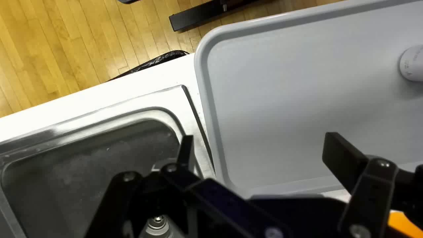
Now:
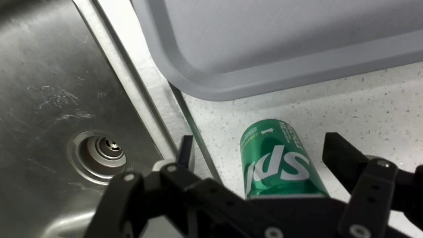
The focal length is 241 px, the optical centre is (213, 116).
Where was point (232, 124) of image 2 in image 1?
hidden
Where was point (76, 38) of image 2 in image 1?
[155, 152]
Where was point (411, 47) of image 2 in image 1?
[334, 182]
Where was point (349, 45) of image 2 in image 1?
[308, 178]
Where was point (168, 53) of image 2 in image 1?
[225, 179]
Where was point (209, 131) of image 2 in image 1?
hidden
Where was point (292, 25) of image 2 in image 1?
[282, 169]
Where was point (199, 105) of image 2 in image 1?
hidden
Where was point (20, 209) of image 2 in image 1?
out of view
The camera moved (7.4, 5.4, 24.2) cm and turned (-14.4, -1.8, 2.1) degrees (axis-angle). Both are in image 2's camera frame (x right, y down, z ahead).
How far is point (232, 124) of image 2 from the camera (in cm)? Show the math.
Match in image 1: hidden, so can't triangulate
Depth ≈ 24.0 cm
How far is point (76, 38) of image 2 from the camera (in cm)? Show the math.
Match in image 1: (155, 152)
Lens distortion: small
With the camera's turn undone = (155, 152) rotated by (14.4, 1.8, -2.1) degrees = (164, 93)
Parallax in x = 164 - 76 = 88 px
Pixels from centre = 164 - 213 = -49 px
Depth = (focal length * move right - pixels from centre * move ahead) / parallax = (241 * 7.4 - (-49) * 24.2) / 88 = (1783.4 - (-1185.8)) / 88 = 2969.2 / 88 = 33.7 cm
